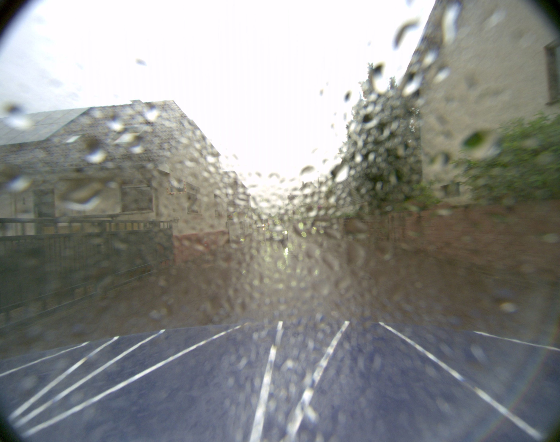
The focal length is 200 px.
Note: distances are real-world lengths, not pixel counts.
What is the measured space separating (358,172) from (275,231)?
805 cm

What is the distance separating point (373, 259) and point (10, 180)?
14.0 metres

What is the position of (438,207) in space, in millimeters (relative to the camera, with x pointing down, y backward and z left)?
(-566, -6912, -5523)

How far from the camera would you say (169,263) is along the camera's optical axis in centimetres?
681

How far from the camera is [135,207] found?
10332 mm

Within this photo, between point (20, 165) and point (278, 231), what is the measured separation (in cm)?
1278

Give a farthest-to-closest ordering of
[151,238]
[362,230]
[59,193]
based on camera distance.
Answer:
[362,230] → [59,193] → [151,238]

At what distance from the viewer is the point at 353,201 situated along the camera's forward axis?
15.4 m

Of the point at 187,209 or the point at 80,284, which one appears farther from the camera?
the point at 187,209

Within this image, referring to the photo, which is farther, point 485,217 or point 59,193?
point 59,193

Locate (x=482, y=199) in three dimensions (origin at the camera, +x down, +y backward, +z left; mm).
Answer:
(-526, -4376, -4478)

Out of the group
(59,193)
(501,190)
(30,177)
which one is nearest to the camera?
(501,190)

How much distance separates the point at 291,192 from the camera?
5277 cm

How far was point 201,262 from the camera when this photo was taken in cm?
842

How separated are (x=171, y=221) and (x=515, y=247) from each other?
9.21 m

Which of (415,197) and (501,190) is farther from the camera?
(415,197)

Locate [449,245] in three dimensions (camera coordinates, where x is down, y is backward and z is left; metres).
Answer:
(0.62, -5.31, -4.56)

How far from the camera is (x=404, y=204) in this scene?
27.0 feet

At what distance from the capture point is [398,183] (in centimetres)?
789

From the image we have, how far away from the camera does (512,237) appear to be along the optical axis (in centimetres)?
387

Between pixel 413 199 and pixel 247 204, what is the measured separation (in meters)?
21.1

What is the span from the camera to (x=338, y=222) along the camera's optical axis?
50.0ft

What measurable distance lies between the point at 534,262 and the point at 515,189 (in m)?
1.35
